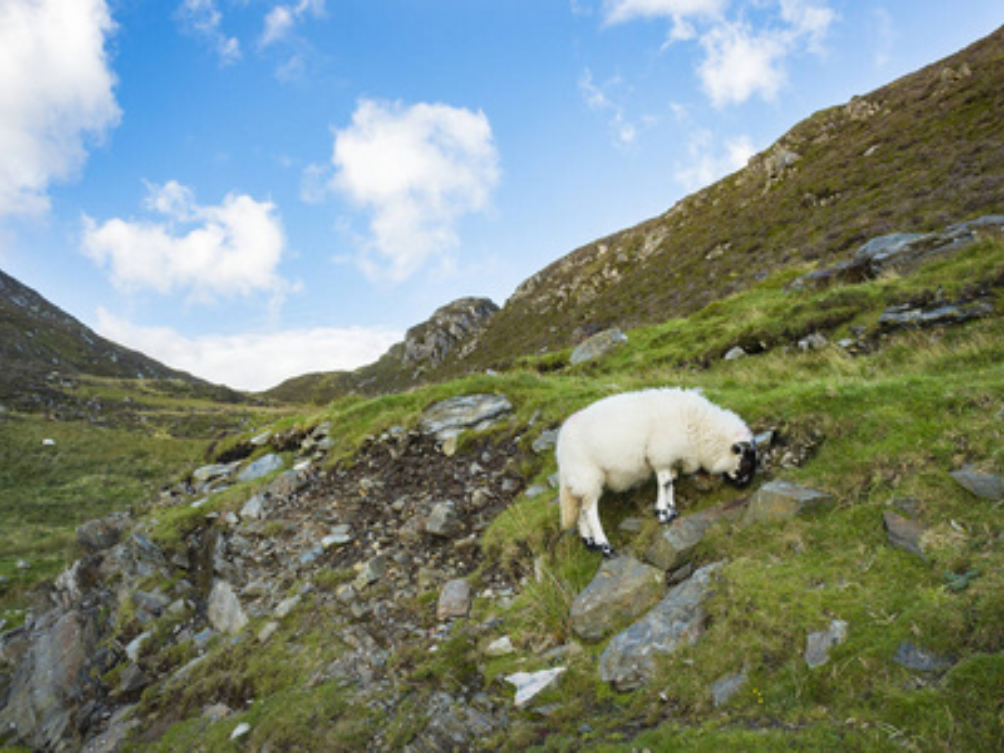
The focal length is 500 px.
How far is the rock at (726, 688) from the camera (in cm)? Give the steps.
Endpoints: (712, 705), (744, 674)
Real size ≈ 37.3 cm
Size in the image = √((744 - 712)² + (705 - 674)²) = 45 px
Depth = focal length · real size / size in the image = 500 · 37.3 / 45 = 414.4 cm
